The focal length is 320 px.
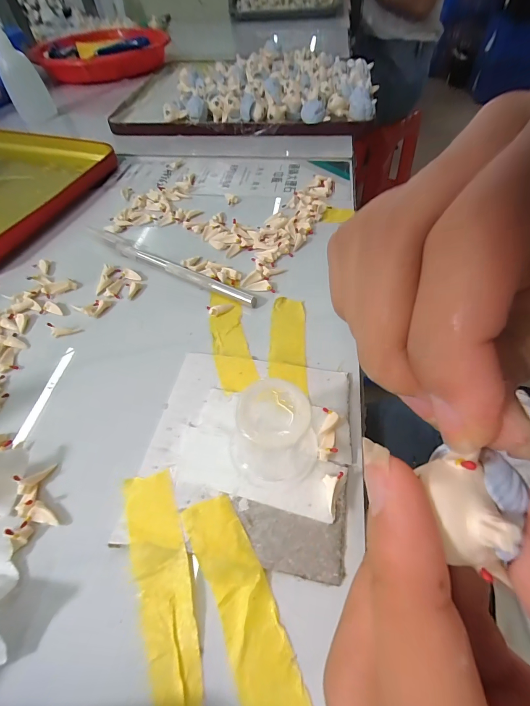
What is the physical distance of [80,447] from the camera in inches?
5.98

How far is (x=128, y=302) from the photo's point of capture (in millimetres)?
209

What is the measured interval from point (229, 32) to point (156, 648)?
112.4cm

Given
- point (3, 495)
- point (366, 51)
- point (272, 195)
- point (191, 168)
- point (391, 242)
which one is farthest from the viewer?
point (366, 51)

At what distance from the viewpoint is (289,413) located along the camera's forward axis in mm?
113

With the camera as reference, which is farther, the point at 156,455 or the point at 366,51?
the point at 366,51

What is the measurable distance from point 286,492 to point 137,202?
26.1cm

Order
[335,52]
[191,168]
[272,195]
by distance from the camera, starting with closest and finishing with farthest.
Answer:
[272,195] < [191,168] < [335,52]

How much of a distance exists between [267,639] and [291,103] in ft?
1.444

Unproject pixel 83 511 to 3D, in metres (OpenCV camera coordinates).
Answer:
(-0.078, 0.068, 0.136)

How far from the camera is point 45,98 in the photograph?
39.8cm

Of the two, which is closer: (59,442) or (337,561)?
(337,561)

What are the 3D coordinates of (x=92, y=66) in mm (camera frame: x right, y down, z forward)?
(-259, -429, 475)

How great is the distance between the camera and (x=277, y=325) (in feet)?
0.625

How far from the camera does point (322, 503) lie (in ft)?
0.420

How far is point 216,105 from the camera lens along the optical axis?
34.8 centimetres

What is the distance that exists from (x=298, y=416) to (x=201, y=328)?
0.101 m

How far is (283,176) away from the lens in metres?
0.299

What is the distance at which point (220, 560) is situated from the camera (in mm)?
119

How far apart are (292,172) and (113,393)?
0.258m

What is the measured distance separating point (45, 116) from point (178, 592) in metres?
0.547

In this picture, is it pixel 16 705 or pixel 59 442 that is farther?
pixel 59 442

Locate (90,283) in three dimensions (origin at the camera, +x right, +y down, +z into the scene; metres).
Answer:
(-0.121, -0.048, 0.220)
